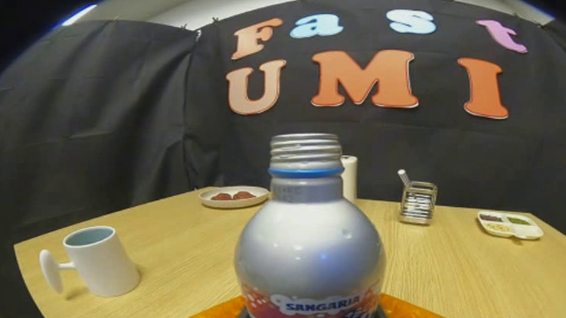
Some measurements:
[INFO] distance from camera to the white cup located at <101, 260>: 221 millimetres.
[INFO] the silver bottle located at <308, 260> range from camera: 78 millimetres.
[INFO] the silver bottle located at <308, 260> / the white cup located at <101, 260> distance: 287 millimetres.
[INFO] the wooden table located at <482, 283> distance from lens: 224 millimetres.
